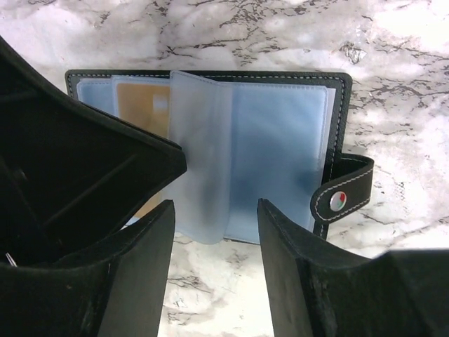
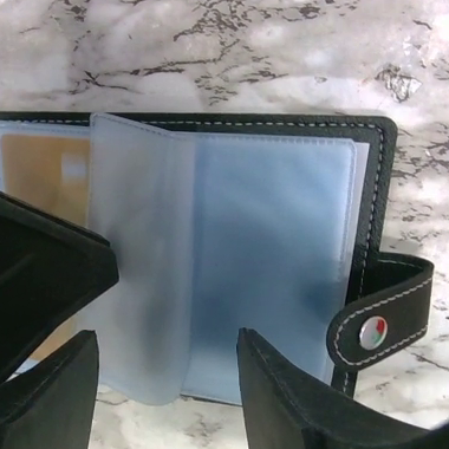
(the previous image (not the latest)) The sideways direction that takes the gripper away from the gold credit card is right.
